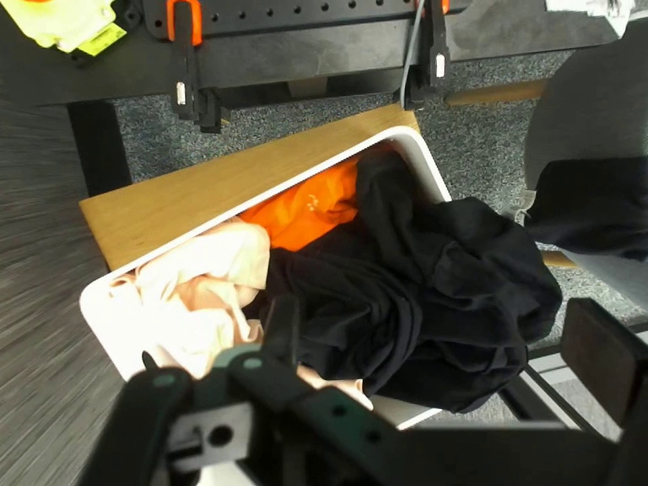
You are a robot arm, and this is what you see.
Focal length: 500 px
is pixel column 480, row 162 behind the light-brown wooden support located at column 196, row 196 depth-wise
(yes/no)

Yes

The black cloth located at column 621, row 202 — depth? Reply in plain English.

Somewhere near 52.4 cm.

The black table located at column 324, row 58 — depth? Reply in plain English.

47.2 cm or so.

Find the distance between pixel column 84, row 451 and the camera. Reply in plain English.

Looks like 86.6 cm.

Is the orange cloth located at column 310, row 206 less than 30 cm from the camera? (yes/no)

No

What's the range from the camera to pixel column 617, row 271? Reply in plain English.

About 62.1 cm.

